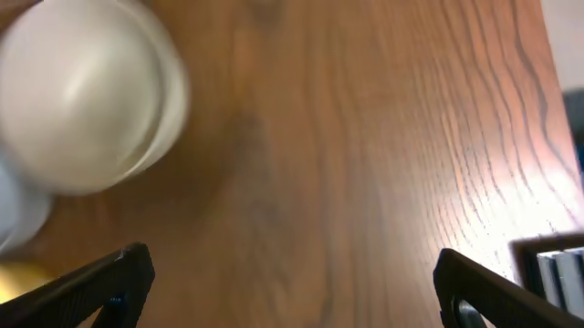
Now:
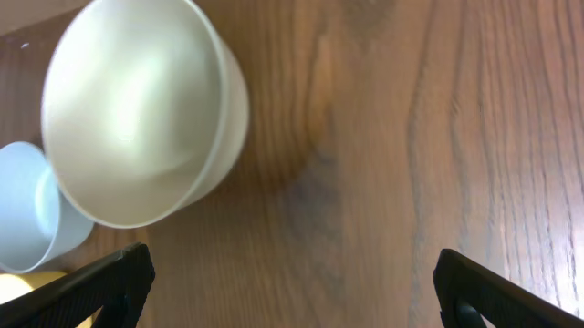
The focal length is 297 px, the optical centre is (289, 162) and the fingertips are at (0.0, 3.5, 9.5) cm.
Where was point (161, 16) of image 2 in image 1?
[98, 18]
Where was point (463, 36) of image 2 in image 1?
[330, 26]
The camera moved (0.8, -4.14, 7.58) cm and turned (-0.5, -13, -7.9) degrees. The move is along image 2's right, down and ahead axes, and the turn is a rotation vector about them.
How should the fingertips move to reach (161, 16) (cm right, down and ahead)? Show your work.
Match in image 1: (98, 18)
Lens distortion: small
Corrected for the turn = (98, 18) rotated by (0.5, 13, 7.9) degrees = (200, 11)
Disparity in x = 200 − 161 = 39 px
Pixels from centre = 200 − 289 = -89 px
Depth = (focal length × move right − pixels from centre × move ahead) ÷ disparity = (297 × 0.8 − (-89) × 7.58) ÷ 39 = (237.6 − (-674.62)) ÷ 39 = 912.22 ÷ 39 = 23.4 cm
Right of the camera ≈ -10.2 cm
Down from the camera ≈ -11.6 cm
From the fingertips = (right, down, depth) − fingertips = (-10.2, -11.6, 23.4) − (0.0, 3.5, 9.5) = (-10.2, -15.1, 13.9) cm
Would the fingertips close on that exact spot? no
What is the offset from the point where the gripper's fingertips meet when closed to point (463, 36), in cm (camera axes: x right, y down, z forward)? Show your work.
Match in image 1: (330, 26)
Lens distortion: small
Corrected for the turn = (330, 26) rotated by (0.5, 13, 7.9) degrees = (423, 26)
Disparity in x = 423 − 463 = -40 px
Pixels from centre = 423 − 289 = 134 px
Depth = (focal length × move right − pixels from centre × move ahead) ÷ disparity = (297 × 0.8 − 134 × 7.58) ÷ (-40) = (237.6 − 1015.72) ÷ (-40) = -778.12 ÷ (-40) = 19.5 cm
Right of the camera = (x − centre x) × depth ÷ focal length = (463 − 289) × 19.5 ÷ 297 = 11.4 cm
Down from the camera = (y − centre y) × depth ÷ focal length = (36 − 162) × 19.5 ÷ 297 = -8.3 cm
From the fingertips = (right, down, depth) − fingertips = (11.4, -8.3, 19.5) − (0.0, 3.5, 9.5) = (11.4, -11.8, 10.0) cm
Would the fingertips close on that exact spot? no
